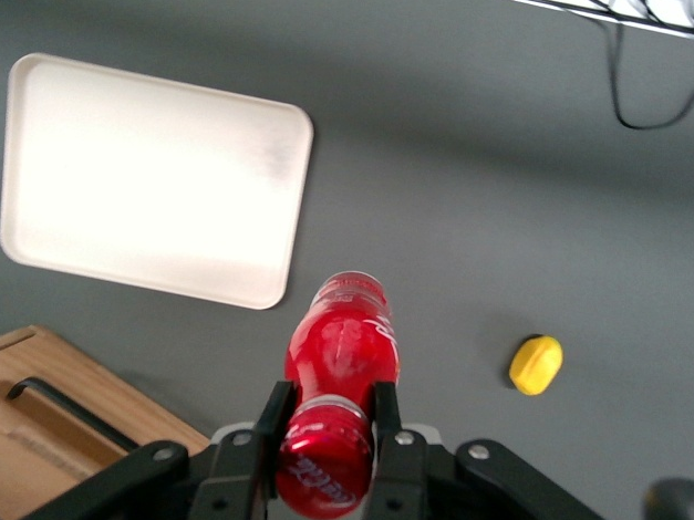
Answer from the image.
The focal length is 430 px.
(1) From this vantage point, how far off is the coke bottle near <341, 353>?
Solution: 15.9 centimetres
(2) Please report how much more distance separates the camera from the point at <457, 354> than from the point at <337, 342>.
Solution: 42.2 centimetres
(3) Give an estimate of the distance between the coke bottle near <341, 353> and the point at <182, 168>.
Solution: 47.4 centimetres
(4) Could you estimate how far the point at <154, 21> is from the camera?
Solution: 52.8 centimetres
(5) Distance of the point at <72, 290> from camera < 90 centimetres?
Solution: yes
(6) Could you work out the distance between the point at <154, 21> and the point at <337, 342>?
Solution: 54.3 centimetres
(7) Along the viewing direction, how far away is the point at <151, 359>?
Solution: 59.6 centimetres
(8) If I'm looking through this camera, how far away is the point at <556, 479>?
Solution: 61.3 centimetres
